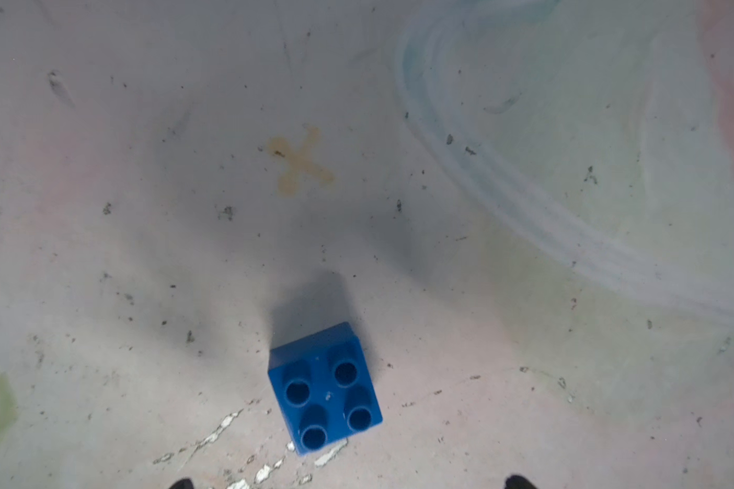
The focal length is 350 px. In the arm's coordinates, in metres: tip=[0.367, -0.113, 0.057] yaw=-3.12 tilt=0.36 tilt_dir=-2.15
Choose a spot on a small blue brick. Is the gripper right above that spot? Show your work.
Small blue brick: pixel (324, 387)
Going straight down, the gripper lands at: (333, 427)
Error right in the image ~ -0.003 m
Error up in the image ~ 0.012 m
Image right, in the arm's axes = (cos(yaw), sin(yaw)) = (cos(-3.12), sin(-3.12)) = (-1.000, -0.022)
Image up, in the arm's axes = (-sin(yaw), cos(yaw)) = (0.022, -1.000)
Move = error right * image right + error up * image up = -0.003 * (-1.000, -0.022) + 0.012 * (0.022, -1.000) = (0.003, -0.012) m
Goal = tip + move = (0.367, -0.113) + (0.003, -0.012) = (0.370, -0.125) m
Distance to move = sqrt(0.003**2 + (-0.012)**2) = 0.012 m
Lined up (within 0.02 m)? 0.012 < 0.02, so yes
